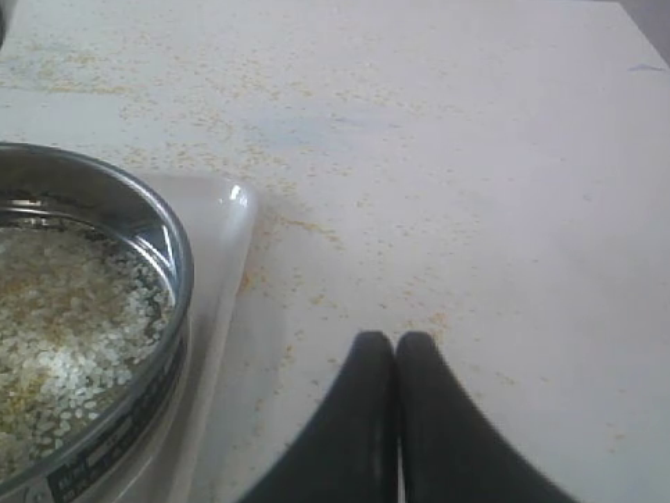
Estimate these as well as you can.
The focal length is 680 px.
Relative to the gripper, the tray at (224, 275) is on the left.
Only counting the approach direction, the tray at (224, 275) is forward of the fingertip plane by 21.7 centimeters.
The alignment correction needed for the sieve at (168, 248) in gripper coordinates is 9.6 centimeters to the left and 5.4 centimeters down.
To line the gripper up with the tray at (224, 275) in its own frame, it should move 8.0 centimeters to the left and 8.4 centimeters down.
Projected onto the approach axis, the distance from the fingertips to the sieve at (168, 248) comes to 18.6 centimeters.
